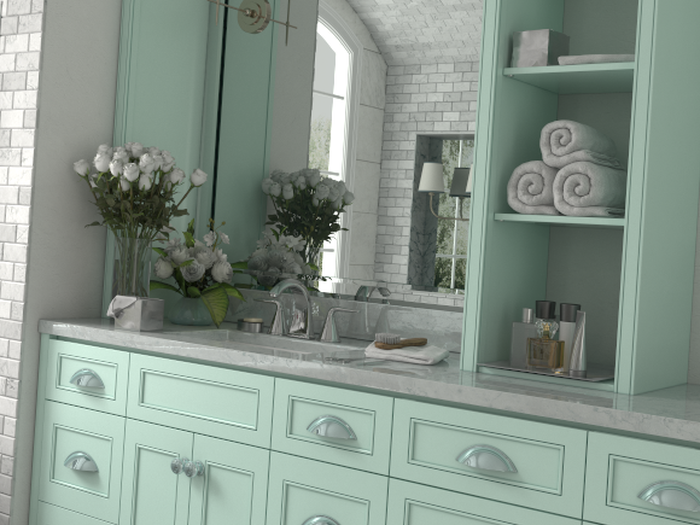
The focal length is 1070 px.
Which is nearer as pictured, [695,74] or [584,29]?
[695,74]

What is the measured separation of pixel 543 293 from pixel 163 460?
1303 mm

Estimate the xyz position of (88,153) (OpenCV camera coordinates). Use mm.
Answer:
(-949, -394, 3823)

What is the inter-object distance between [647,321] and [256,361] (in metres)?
1.09

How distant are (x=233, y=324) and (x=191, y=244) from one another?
0.38m

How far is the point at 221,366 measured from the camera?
10.7 feet

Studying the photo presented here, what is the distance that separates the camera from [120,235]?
3.90 m

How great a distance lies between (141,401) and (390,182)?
1.13 meters

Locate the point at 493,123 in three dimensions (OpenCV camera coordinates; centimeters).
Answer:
(40, -39, 305)

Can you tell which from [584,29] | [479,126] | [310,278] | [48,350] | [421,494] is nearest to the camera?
[421,494]

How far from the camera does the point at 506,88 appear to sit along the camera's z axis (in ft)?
10.2

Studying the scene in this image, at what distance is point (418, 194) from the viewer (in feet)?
12.1

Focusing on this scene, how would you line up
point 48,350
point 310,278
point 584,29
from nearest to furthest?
point 584,29, point 48,350, point 310,278

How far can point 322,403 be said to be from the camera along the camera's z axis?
3.00 metres

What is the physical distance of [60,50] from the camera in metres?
3.68

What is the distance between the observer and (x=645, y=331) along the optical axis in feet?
9.35

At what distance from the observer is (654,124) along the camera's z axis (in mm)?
2818

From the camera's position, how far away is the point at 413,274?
3.68 meters

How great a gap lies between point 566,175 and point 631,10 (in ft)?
2.19

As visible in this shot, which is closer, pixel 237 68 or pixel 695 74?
pixel 695 74

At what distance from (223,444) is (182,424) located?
18 cm

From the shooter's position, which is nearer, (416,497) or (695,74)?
(416,497)

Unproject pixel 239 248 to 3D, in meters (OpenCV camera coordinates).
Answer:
(-0.43, -0.06, 4.12)
